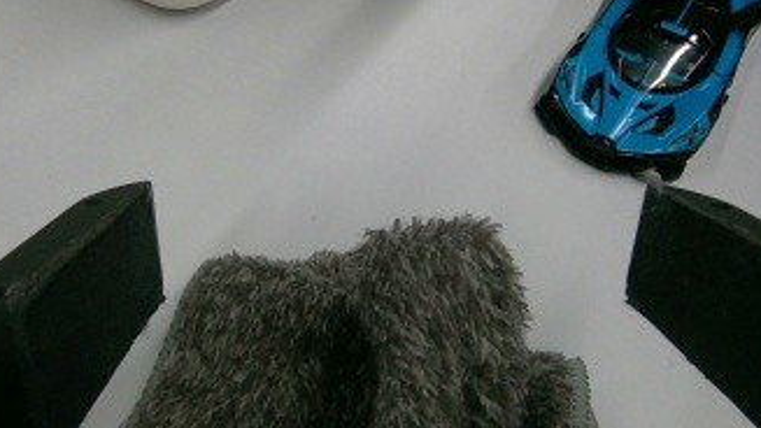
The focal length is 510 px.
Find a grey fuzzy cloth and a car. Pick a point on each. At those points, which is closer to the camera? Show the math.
Grey fuzzy cloth: at (340, 347), depth ≈ 13.1 cm
Car: at (634, 96), depth ≈ 21.7 cm
Comparison: 13.1 < 21.7
Closer: grey fuzzy cloth
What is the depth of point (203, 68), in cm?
25.8
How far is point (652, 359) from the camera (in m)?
0.176
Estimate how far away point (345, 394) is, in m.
0.129
